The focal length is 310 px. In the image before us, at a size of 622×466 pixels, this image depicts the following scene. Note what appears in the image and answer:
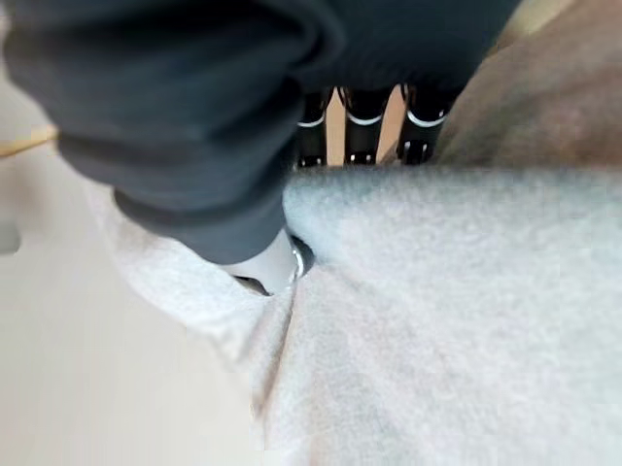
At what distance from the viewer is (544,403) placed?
3.46 inches

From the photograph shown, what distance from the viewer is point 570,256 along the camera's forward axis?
80 millimetres

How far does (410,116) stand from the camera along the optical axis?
11.5 cm

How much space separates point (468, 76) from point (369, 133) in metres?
0.049

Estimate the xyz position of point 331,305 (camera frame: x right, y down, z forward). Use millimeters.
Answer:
(15, 25, 130)

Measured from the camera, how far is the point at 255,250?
0.092 m

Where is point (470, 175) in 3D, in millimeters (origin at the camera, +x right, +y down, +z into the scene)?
(49, -20, 87)

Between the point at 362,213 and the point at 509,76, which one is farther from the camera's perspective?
the point at 509,76

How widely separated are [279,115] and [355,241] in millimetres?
54

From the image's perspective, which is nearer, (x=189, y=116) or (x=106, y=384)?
(x=189, y=116)

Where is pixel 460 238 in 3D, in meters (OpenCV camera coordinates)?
(0.046, -0.002, 0.088)

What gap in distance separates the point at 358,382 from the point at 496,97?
5.23 inches

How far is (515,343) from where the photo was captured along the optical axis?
0.090 metres

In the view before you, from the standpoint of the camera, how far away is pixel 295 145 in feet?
0.263

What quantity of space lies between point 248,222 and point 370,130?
0.081 metres

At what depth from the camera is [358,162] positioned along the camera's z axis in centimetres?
14.4

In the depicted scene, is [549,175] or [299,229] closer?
[549,175]

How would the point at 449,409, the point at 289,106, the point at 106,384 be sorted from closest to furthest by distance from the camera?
the point at 289,106 < the point at 449,409 < the point at 106,384

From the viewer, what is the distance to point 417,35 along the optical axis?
0.204 feet

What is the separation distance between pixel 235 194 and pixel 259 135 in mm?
12

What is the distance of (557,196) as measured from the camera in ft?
0.264

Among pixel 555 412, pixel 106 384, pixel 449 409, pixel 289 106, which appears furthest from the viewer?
pixel 106 384
